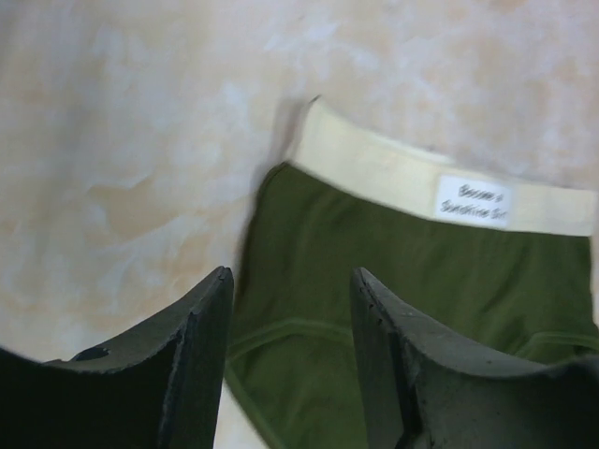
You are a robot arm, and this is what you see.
narrower than 0.08 meters, the white label at (472, 201)? yes
How far is the cream waistband at (406, 178) from me, looking through this camera in metres? Digits only. 0.261
